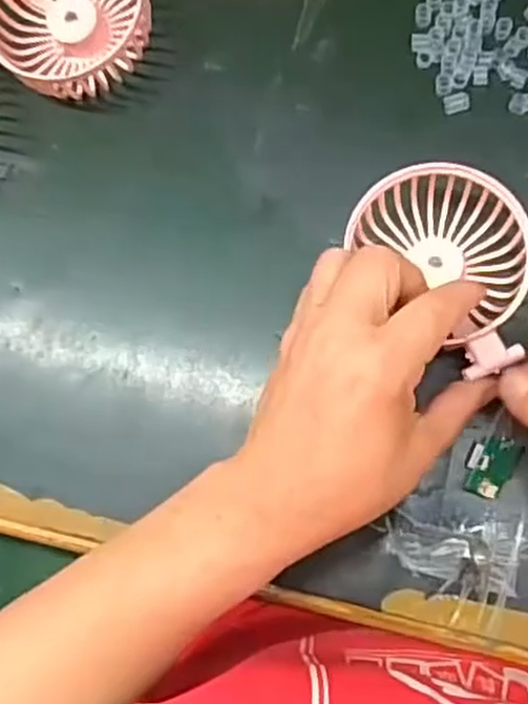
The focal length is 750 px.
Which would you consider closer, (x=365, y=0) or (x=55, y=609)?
(x=55, y=609)

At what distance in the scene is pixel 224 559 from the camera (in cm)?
31.1

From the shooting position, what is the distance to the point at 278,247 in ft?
1.32

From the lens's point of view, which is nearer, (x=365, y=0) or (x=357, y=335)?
(x=357, y=335)

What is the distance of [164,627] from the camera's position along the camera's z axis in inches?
12.15

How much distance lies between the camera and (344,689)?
0.29 m

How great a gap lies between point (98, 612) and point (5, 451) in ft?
0.42

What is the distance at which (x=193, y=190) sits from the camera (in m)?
0.42

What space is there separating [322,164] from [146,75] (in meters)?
0.11

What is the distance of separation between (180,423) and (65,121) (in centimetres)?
18.2

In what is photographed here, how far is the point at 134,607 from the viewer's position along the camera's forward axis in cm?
31.1

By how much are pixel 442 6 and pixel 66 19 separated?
20.2 cm

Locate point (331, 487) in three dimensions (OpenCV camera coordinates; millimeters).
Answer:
(28, 56, 306)

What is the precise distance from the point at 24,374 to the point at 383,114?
23.8 centimetres

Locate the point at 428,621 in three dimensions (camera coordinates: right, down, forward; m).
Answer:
(0.081, 0.132, 0.354)

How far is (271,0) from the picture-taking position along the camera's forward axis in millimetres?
426

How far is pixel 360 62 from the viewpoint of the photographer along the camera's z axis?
1.350 feet

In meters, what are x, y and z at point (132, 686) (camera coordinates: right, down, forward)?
(-0.055, 0.141, 0.311)

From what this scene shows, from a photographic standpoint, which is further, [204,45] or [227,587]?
[204,45]

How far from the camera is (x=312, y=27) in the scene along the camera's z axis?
0.42 m

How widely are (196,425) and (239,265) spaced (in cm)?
8.8
